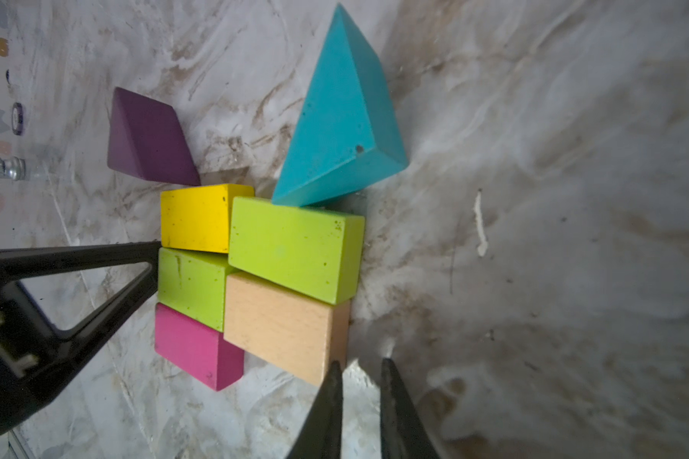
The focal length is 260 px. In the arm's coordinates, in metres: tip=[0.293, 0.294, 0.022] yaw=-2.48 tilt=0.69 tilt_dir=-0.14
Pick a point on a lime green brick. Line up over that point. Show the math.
Lime green brick: pixel (297, 246)
Going straight down, the gripper lands at: (371, 368)
Error right in the picture ≈ -0.023 m
Error up in the picture ≈ 0.044 m
Picture right, in the arm's axes = (cos(yaw), sin(yaw)) = (cos(-2.48), sin(-2.48)) = (-0.789, -0.614)
Picture up, in the arm's axes = (-sin(yaw), cos(yaw)) = (0.614, -0.789)
Move = error right × picture right + error up × picture up = -0.023 × (-0.789, -0.614) + 0.044 × (0.614, -0.789) = (0.045, -0.021) m
Target = tip + move = (0.293, 0.294) + (0.045, -0.021) = (0.338, 0.273) m
Distance to move = √(0.045² + (-0.021)²) = 0.050 m
Lined up before the move (within 0.02 m)? 0.050 ≥ 0.02, so no
